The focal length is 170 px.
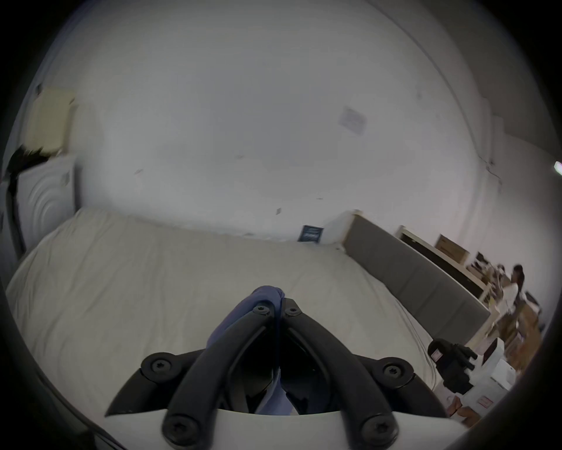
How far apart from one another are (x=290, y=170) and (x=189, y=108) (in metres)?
0.75

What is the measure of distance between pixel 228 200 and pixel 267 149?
398 mm

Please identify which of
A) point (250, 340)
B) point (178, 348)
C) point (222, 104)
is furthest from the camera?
point (222, 104)

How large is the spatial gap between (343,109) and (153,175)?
4.383 ft

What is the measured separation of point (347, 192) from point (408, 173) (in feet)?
2.67

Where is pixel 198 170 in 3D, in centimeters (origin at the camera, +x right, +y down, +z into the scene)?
(-49.5, -33.1, 88.5)

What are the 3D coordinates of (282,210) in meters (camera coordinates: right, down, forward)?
(0.007, -0.107, 1.137)

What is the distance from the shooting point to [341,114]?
0.95m

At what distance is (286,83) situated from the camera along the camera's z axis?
0.79m

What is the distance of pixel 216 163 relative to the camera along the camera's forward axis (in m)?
0.90

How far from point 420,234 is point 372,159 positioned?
1.50m

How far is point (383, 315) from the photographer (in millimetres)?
614

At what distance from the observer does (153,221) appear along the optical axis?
0.84m

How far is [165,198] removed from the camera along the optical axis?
34.74 inches

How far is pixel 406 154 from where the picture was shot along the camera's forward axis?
1221mm

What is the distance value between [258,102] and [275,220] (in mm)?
774

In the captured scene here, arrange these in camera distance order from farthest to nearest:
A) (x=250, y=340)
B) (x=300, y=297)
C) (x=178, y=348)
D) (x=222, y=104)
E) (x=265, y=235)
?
(x=265, y=235) > (x=222, y=104) > (x=300, y=297) > (x=178, y=348) > (x=250, y=340)

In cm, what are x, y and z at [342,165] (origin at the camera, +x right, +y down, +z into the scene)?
(44.8, -44.1, 111.9)

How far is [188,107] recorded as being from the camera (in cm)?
70.9

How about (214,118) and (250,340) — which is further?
(214,118)

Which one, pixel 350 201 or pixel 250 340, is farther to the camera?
pixel 350 201

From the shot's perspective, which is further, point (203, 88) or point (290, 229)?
point (290, 229)

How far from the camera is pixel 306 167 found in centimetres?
105.8
